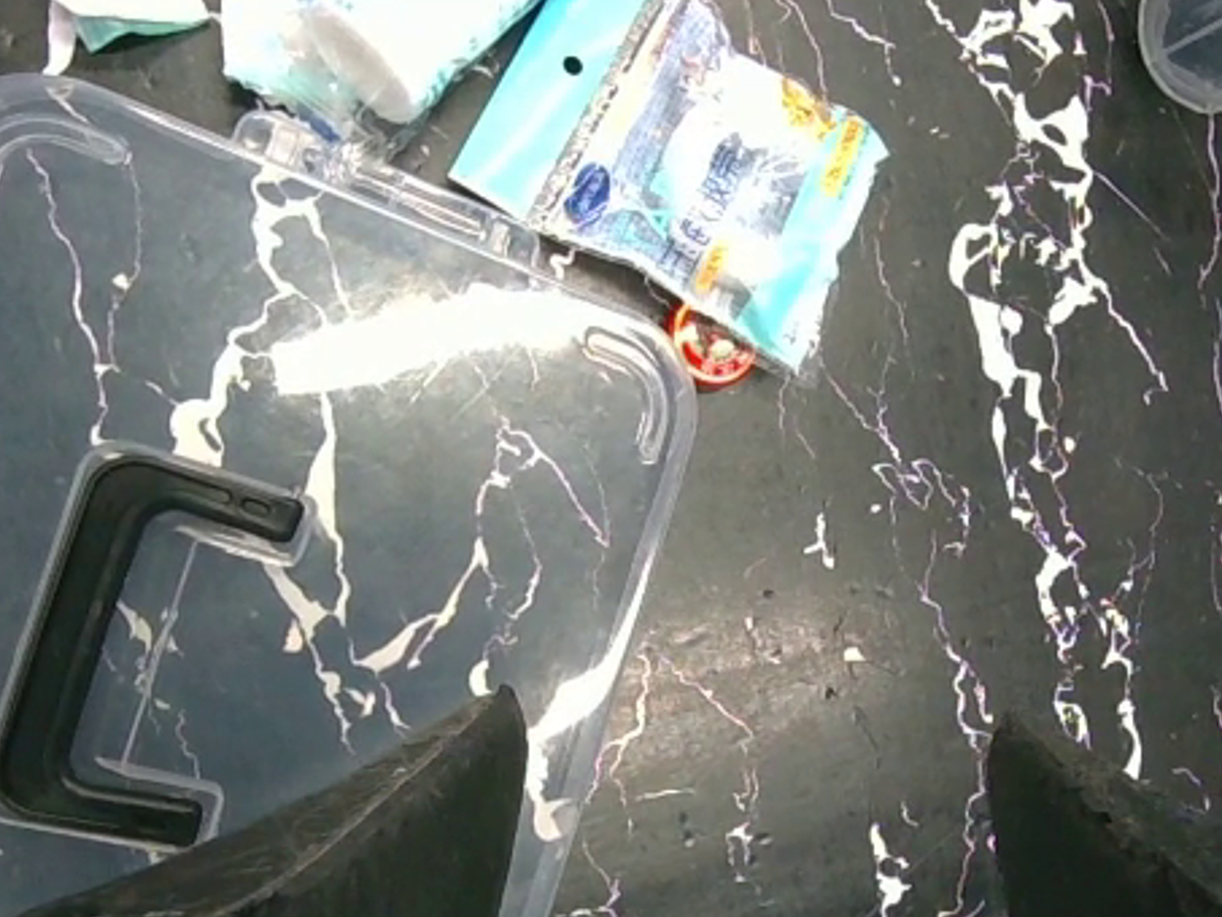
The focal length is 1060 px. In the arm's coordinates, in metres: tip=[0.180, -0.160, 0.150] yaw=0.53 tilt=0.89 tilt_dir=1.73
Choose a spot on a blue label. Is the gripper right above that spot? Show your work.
Blue label: pixel (586, 200)
Spot straight below the gripper: (544, 637)
Error right in the picture ≈ 0.008 m
Error up in the picture ≈ 0.108 m
Picture right, in the arm's axes = (cos(yaw), sin(yaw)) = (cos(0.53), sin(0.53)) = (0.863, 0.506)
Picture up, in the arm's axes = (-sin(yaw), cos(yaw)) = (-0.506, 0.863)
Move = error right · picture right + error up · picture up = 0.008 · (0.863, 0.506) + 0.108 · (-0.506, 0.863) = (-0.048, 0.097) m
New position = tip + move = (0.180, -0.160) + (-0.048, 0.097) = (0.132, -0.063) m
Distance to move = √((-0.048)² + 0.097²) = 0.108 m
Lined up (within 0.02 m)? 0.108 ≥ 0.02, so no
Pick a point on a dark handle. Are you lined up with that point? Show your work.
Dark handle: pixel (130, 489)
Spot straight below the gripper: (544, 637)
Error right in the picture ≈ -0.090 m
Error up in the picture ≈ 0.036 m
Picture right, in the arm's axes = (cos(yaw), sin(yaw)) = (cos(0.53), sin(0.53)) = (0.863, 0.506)
Picture up, in the arm's axes = (-sin(yaw), cos(yaw)) = (-0.506, 0.863)
Move = error right · picture right + error up · picture up = -0.090 · (0.863, 0.506) + 0.036 · (-0.506, 0.863) = (-0.096, -0.014) m
New position = tip + move = (0.180, -0.160) + (-0.096, -0.014) = (0.084, -0.174) m
Distance to move = √((-0.096)² + (-0.014)²) = 0.097 m
Lined up (within 0.02 m)? 0.097 ≥ 0.02, so no
